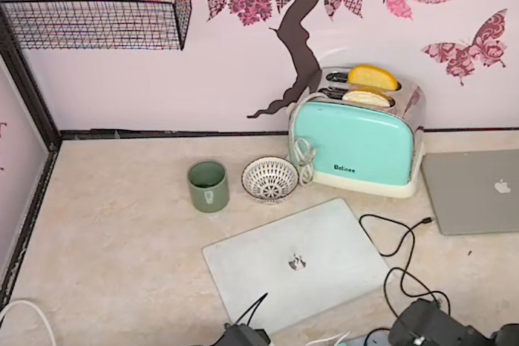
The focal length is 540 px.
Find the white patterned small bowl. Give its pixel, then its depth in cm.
(269, 179), 113.2 cm
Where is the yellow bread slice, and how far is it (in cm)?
(360, 76), 107.2 cm
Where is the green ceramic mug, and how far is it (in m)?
(209, 180), 1.077 m
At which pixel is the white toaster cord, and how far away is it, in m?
(304, 157), 1.045 m
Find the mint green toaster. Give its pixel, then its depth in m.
(364, 138), 1.022 m
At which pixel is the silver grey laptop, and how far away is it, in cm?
(470, 192), 111.5 cm
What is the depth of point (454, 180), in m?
1.144
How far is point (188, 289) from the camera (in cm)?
98.9
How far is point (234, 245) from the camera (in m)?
1.038
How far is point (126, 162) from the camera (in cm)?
119.6
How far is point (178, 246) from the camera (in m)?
1.052
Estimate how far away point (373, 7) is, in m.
1.041
